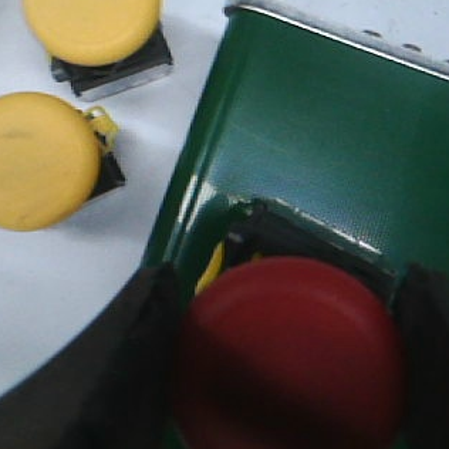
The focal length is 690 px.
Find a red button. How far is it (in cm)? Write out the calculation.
Location: (289, 395)
Opposite edges: (176, 371), (403, 389)
Apparent size = √((403 − 176)² + (389 − 371)²) = 228 px
Real size ≈ 3.7 cm
Distance from the camera = focal length × real size ÷ apparent size = 690 × 3.7 ÷ 228 = 11.2 cm
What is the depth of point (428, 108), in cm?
21.4
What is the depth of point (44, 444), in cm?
6.8
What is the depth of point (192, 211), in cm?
20.2
